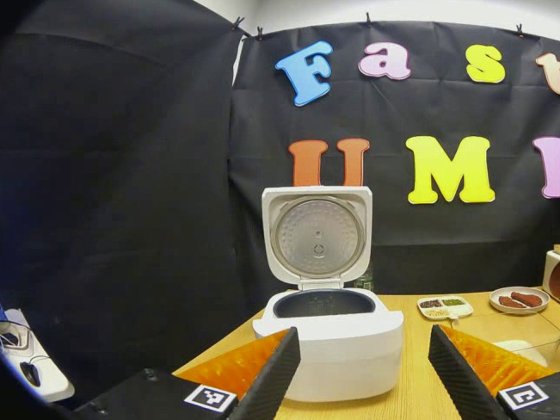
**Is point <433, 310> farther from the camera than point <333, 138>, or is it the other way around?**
point <333, 138>

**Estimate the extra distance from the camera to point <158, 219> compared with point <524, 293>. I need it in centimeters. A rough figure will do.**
31

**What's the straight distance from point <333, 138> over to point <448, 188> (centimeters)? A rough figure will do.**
47

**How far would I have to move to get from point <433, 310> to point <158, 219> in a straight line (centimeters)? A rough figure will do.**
89

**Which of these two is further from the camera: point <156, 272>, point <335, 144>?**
point <335, 144>

